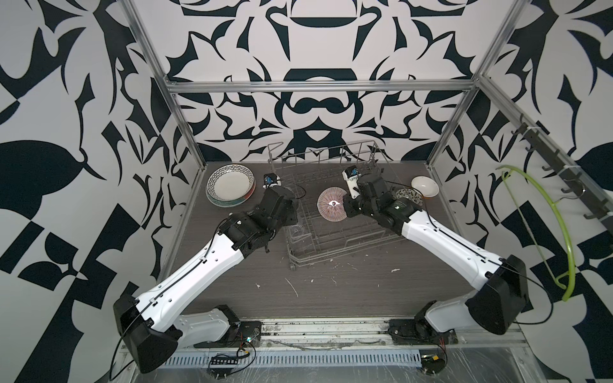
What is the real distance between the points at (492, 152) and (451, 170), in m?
0.248
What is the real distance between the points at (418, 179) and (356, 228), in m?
0.386
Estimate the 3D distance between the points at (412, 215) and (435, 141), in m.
0.793
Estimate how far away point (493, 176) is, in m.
0.871
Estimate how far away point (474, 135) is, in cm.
96.6
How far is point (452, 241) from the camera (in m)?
0.487
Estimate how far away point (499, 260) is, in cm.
44.4
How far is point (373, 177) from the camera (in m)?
0.605
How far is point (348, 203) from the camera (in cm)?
72.1
